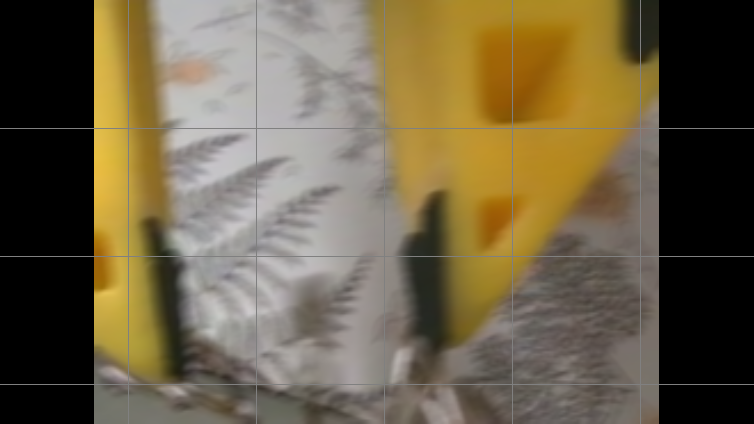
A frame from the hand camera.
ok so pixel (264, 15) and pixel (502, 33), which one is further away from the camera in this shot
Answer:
Pixel (264, 15)
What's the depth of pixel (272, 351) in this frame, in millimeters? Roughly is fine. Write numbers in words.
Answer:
Two hundred thirty-four millimetres
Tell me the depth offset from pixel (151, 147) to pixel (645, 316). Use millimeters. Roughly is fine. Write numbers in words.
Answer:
One hundred sixty-five millimetres
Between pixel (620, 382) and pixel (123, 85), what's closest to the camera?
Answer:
Pixel (123, 85)
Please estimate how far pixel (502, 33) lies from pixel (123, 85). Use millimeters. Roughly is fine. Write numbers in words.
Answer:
Thirty-six millimetres
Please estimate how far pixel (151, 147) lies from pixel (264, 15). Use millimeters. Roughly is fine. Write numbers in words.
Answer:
Two hundred fifty-two millimetres
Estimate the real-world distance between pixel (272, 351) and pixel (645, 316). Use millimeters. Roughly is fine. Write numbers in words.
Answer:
One hundred twelve millimetres
